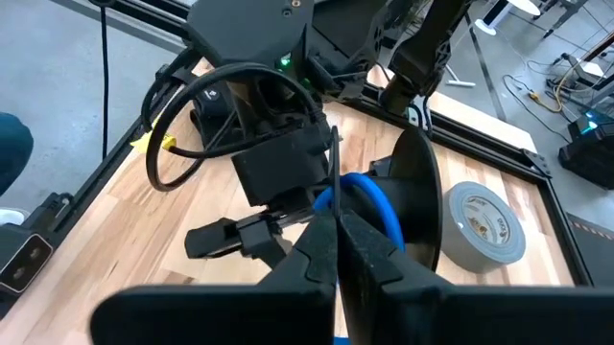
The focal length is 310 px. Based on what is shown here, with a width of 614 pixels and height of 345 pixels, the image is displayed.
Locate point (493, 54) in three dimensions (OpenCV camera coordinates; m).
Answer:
(1.885, -1.176, 3.094)

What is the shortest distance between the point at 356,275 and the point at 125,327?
0.052 metres

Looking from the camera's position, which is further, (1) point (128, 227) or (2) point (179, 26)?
(2) point (179, 26)

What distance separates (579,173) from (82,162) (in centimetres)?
311.0

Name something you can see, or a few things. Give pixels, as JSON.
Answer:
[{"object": "thin black strand", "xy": [332, 165]}, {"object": "blue strand", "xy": [389, 214]}]

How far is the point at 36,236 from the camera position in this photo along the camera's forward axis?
26.7 centimetres

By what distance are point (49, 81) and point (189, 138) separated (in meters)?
1.295

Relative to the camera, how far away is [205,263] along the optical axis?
34.6 cm

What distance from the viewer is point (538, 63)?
3.346 m

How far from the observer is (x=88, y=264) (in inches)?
12.13

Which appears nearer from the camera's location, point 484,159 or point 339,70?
point 339,70

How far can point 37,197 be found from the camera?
1.034 meters

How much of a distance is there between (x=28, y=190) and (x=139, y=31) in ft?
3.303

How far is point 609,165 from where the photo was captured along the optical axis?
7.166 feet

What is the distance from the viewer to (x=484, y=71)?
110.68 inches

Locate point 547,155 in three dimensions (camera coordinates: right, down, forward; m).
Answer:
(1.819, -0.117, 2.319)

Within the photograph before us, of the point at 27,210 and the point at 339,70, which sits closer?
the point at 339,70

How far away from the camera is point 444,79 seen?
2.466 m
